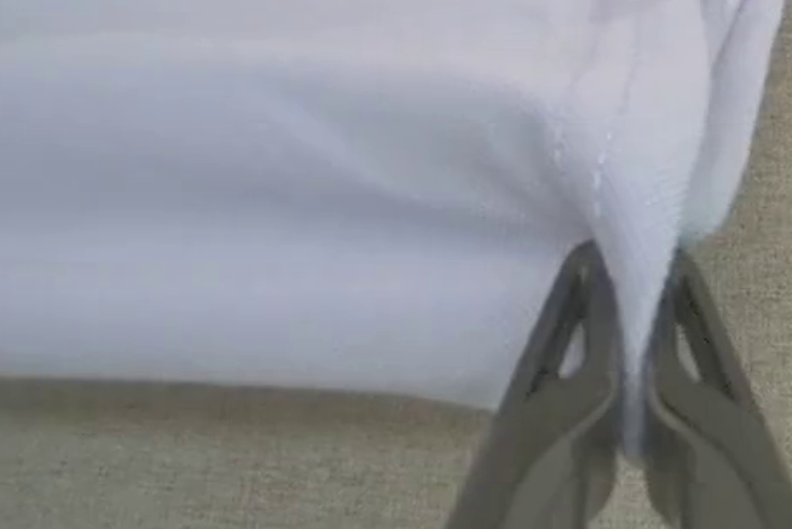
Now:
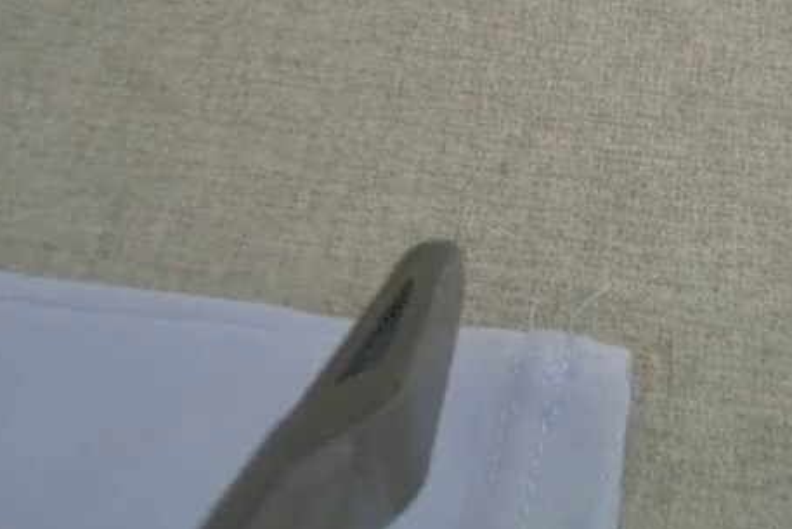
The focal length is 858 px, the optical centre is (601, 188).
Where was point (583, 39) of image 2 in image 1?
out of view
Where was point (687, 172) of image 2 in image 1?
out of view
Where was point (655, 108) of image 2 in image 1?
out of view
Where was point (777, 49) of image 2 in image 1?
out of view
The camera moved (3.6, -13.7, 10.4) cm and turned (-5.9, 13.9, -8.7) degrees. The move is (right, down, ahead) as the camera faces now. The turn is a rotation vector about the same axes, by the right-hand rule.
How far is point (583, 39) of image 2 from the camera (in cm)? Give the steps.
In image 1: out of view, so can't triangulate
Estimated depth ≈ 17.6 cm
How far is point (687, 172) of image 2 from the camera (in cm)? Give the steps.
In image 1: out of view, so can't triangulate
Estimated depth ≈ 16.3 cm
